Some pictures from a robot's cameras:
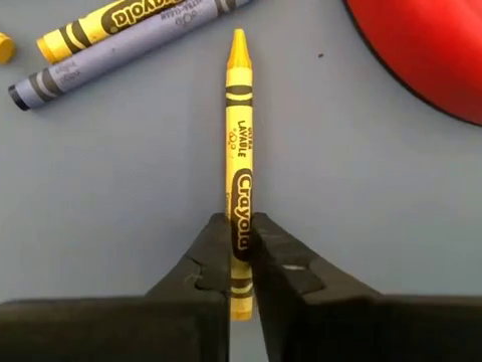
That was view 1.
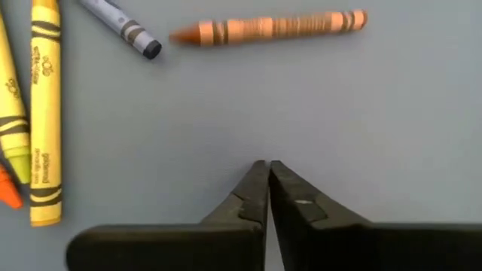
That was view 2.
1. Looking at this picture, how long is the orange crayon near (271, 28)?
8.9 centimetres
